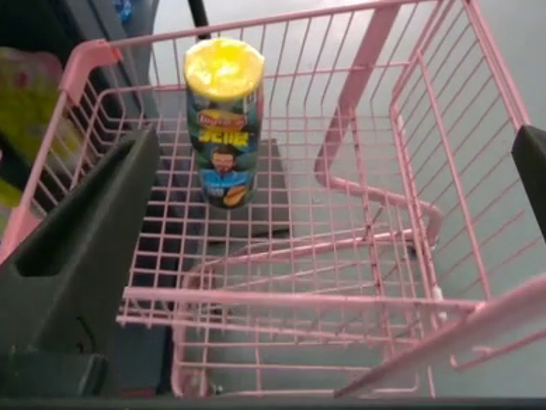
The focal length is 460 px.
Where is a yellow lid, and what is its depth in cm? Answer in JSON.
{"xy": [223, 63], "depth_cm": 35.1}
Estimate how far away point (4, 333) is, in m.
0.065
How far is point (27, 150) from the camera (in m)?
0.563
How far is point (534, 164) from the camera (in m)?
0.111
